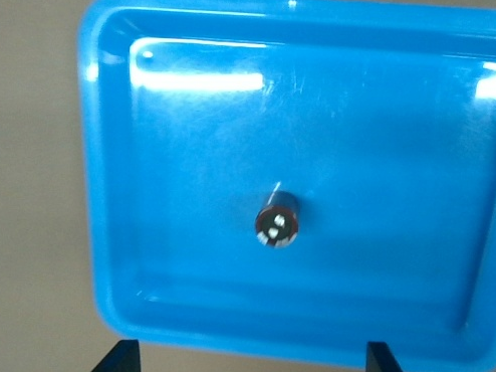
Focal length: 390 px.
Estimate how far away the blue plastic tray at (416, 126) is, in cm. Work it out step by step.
True span: about 26.3 cm
Opposite edges: (314, 361), (337, 1)
Span in the image = sqrt((337 - 314)^2 + (361 - 1)^2) = 361 px
Distance = focal length * true span / span in the image = 390 * 26.3 / 361 = 28.4 cm
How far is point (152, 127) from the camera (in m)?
0.303
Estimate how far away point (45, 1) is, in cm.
28.4
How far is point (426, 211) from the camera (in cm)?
30.5
